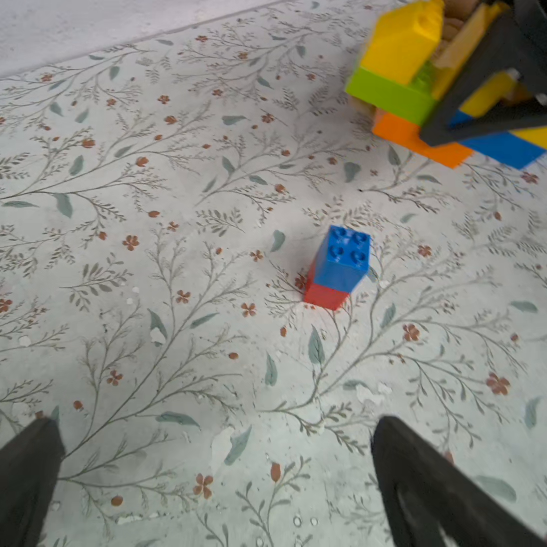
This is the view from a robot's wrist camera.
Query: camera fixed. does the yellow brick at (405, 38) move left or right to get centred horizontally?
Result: left
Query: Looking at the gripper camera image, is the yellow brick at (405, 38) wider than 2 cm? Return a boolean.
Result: true
